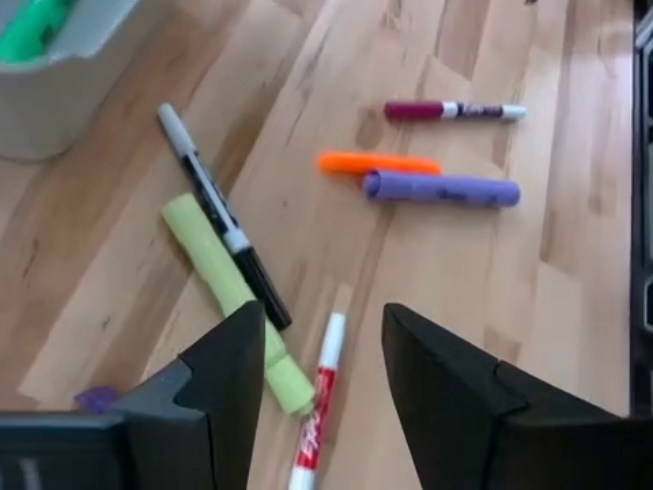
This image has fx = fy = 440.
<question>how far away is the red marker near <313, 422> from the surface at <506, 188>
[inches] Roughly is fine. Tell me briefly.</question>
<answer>8 inches</answer>
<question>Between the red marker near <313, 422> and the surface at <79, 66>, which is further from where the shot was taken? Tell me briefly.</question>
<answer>That would be the red marker near <313, 422>.</answer>
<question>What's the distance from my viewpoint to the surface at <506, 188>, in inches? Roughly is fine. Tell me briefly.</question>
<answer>I'd estimate 13 inches.</answer>
